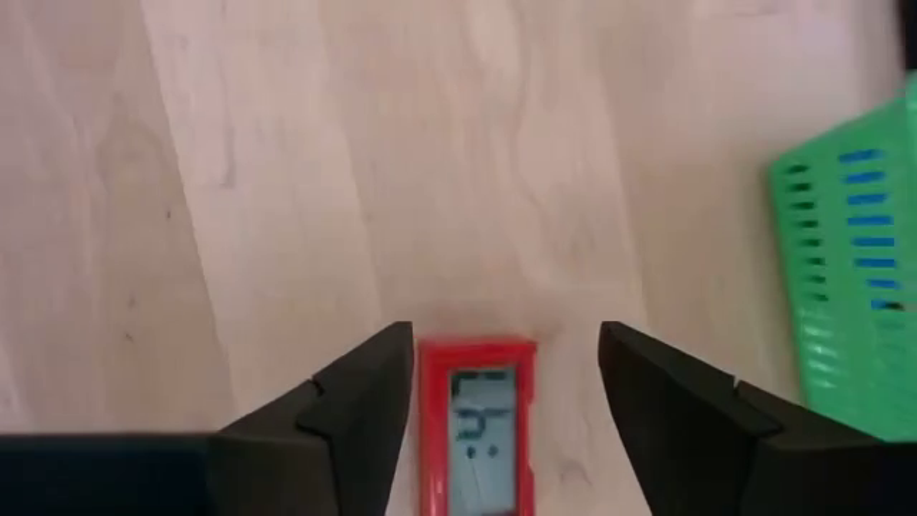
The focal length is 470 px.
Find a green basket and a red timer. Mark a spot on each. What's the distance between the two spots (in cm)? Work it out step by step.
Green basket: at (846, 178), depth ≈ 14.9 cm
Red timer: at (476, 370), depth ≈ 14.3 cm
Gap in the image plane ≈ 13.4 cm
Depth gap = 14.9 − 14.3 = 0.6 cm
Straight-line distance = √(gap in the image plane² + depth gap²) = √(13.4² + 0.6²) = 13.4 cm
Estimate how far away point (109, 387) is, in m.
0.124
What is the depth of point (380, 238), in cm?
14.5
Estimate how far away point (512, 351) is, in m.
0.147
